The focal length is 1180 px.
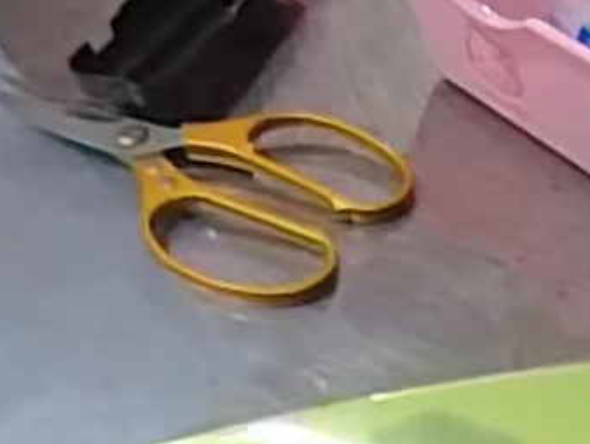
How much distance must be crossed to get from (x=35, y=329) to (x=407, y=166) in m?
0.144

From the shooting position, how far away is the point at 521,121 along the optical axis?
1.472ft

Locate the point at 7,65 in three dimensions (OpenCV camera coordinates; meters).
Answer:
(-0.129, -0.071, 0.553)

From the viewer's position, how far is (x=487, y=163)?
45.3 cm

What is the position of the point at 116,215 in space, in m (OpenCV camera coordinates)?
(-0.066, -0.003, 0.454)

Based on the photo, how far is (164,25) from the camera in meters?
0.538

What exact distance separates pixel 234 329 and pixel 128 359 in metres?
0.036

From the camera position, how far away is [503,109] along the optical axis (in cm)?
45.6

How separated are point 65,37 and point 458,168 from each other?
0.210 m

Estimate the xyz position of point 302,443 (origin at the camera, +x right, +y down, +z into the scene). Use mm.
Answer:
(2, 54, 297)

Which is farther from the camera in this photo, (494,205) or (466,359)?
(494,205)

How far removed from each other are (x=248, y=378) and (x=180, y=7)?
0.223 m

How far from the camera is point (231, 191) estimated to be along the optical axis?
453 mm

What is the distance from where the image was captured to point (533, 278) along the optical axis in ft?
1.306

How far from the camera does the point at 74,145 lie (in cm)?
49.1

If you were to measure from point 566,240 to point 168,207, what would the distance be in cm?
14.7

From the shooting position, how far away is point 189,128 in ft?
1.553

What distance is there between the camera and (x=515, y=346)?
0.380m

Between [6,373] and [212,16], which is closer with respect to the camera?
[6,373]

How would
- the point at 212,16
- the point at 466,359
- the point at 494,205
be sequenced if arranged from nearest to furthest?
1. the point at 466,359
2. the point at 494,205
3. the point at 212,16

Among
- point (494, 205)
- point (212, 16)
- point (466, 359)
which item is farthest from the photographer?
point (212, 16)

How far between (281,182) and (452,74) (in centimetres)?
8.5
